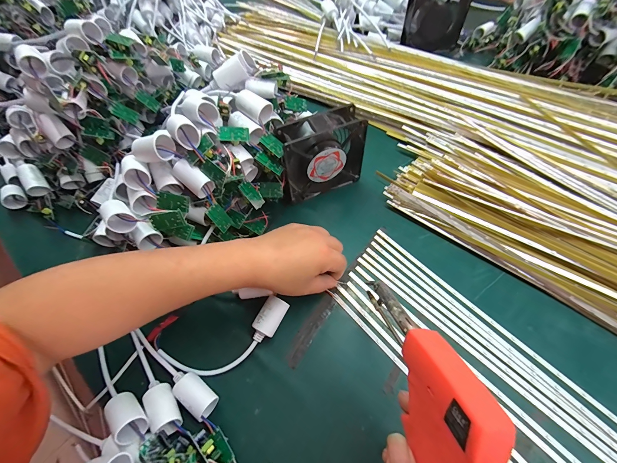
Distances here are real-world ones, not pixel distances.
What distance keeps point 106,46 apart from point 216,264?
39.4 centimetres

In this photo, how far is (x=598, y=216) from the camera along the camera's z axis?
14.46 inches

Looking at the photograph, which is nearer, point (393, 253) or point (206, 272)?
point (206, 272)

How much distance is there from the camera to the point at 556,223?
1.151 feet

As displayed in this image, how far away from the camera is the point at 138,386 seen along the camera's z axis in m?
0.326

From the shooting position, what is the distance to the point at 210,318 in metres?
0.362

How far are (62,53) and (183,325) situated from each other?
41.7 centimetres

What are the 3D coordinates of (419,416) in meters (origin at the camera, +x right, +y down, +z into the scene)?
(0.077, 0.128, 0.198)

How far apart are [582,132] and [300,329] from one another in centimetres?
52.3

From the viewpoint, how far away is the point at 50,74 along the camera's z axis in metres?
0.382

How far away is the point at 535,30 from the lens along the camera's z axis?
0.560 meters

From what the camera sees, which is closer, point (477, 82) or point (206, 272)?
point (206, 272)

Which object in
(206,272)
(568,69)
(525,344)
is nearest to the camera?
(206,272)

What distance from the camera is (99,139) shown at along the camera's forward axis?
416mm

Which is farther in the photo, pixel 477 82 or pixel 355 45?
pixel 355 45

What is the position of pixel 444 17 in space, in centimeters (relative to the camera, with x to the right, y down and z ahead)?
(30.2, -47.4, 63.2)

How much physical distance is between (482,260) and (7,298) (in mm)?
517

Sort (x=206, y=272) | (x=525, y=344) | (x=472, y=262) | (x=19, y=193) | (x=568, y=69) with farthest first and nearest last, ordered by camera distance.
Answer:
(x=568, y=69) → (x=19, y=193) → (x=472, y=262) → (x=525, y=344) → (x=206, y=272)

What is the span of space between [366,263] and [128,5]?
0.784 m

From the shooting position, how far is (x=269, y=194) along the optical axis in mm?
406

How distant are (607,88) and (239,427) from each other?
0.812 metres

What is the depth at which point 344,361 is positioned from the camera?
12.81 inches

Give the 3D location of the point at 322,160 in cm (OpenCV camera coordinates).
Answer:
(1.9, -9.8, 39.5)
